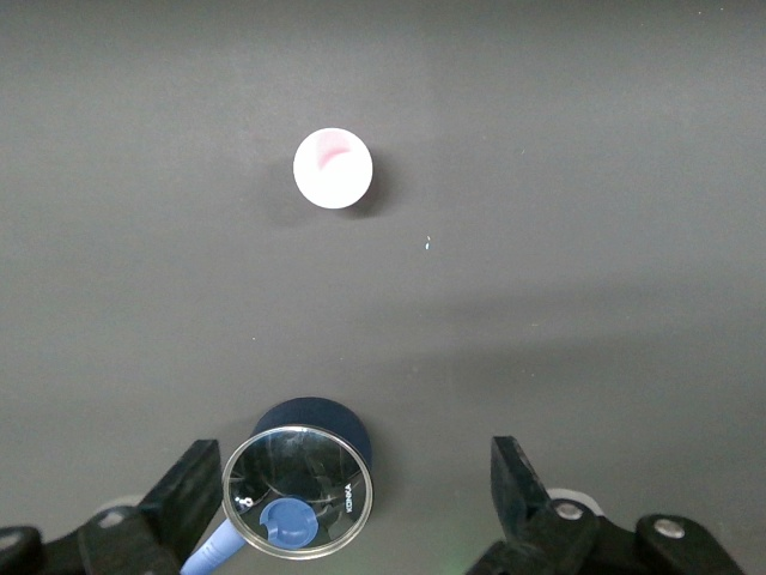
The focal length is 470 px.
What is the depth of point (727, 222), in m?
0.538
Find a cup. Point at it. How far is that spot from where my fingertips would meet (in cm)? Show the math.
Where the fingertips would meet: at (357, 467), depth: about 16.4 cm
Cup: at (333, 167), depth: about 50.7 cm
Ahead = object depth - fingertip depth = 50.7 - 16.4 = 34.3 cm
Right of the fingertips: about -4.8 cm
Down from the fingertips: about -19.9 cm
Distance = sqrt(ahead^2 + right^2 + down^2) = sqrt(34.3^2 + (-4.8)^2 + (-19.9)^2) = 39.9 cm
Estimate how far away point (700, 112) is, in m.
0.511
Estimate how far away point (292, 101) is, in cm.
51.2
